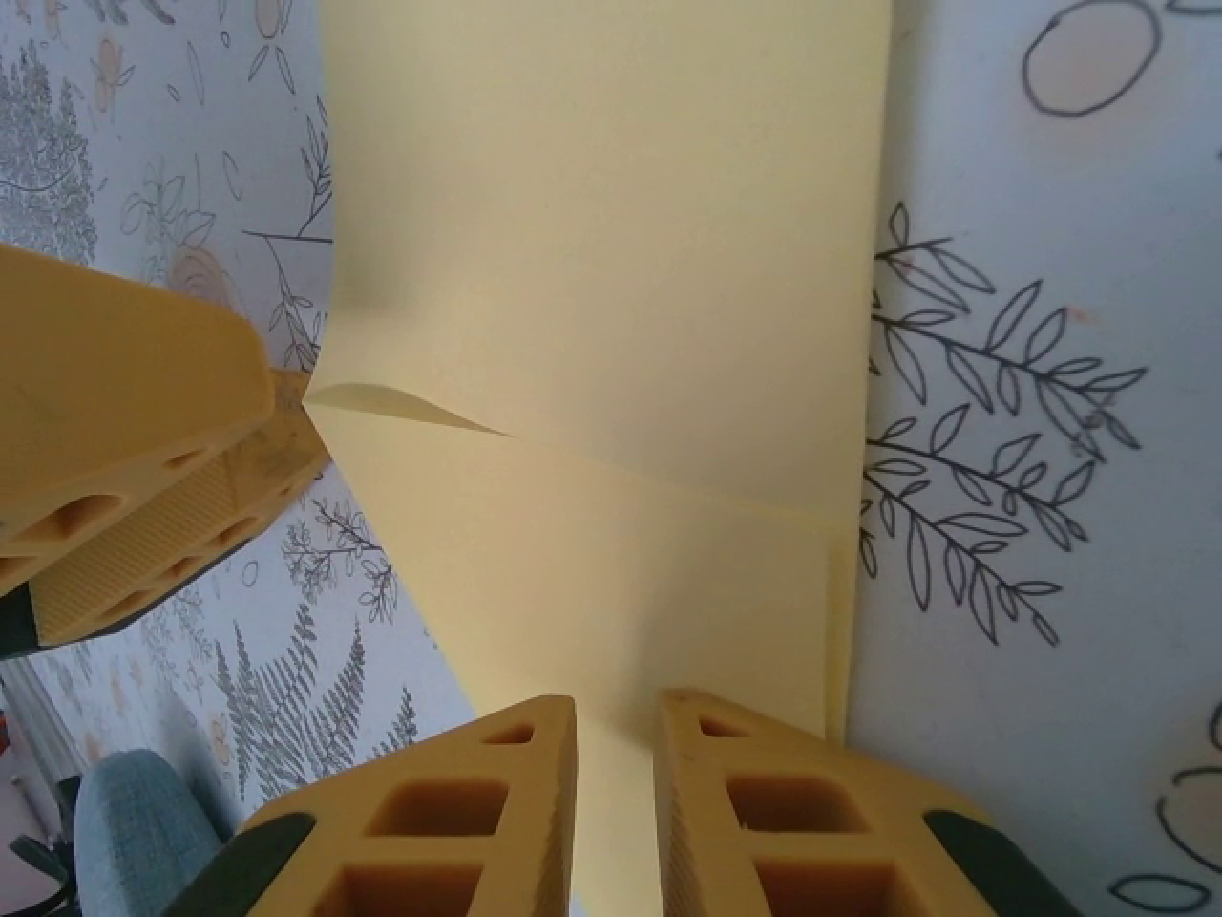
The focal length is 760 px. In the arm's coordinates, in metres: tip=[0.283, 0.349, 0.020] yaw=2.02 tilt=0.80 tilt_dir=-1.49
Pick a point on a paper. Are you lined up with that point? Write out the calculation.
Paper: at (604, 220)
Where the gripper would land if lowered straight down: (644, 715)
Error right in the image ≈ -0.006 m
Error up in the image ≈ 0.062 m
Image right, in the arm's axes = (cos(yaw), sin(yaw)) = (cos(2.02), sin(2.02)) = (-0.434, 0.901)
Image up, in the arm's axes = (-sin(yaw), cos(yaw)) = (-0.901, -0.434)
Move = error right × image right + error up × image up = -0.006 × (-0.434, 0.901) + 0.062 × (-0.901, -0.434) = (-0.053, -0.032) m
Target = tip + move = (0.283, 0.349) + (-0.053, -0.032) = (0.230, 0.317) m
Distance to move = √((-0.053)² + (-0.032)²) = 0.062 m
Lined up (within 0.02 m)? 0.062 ≥ 0.02, so no
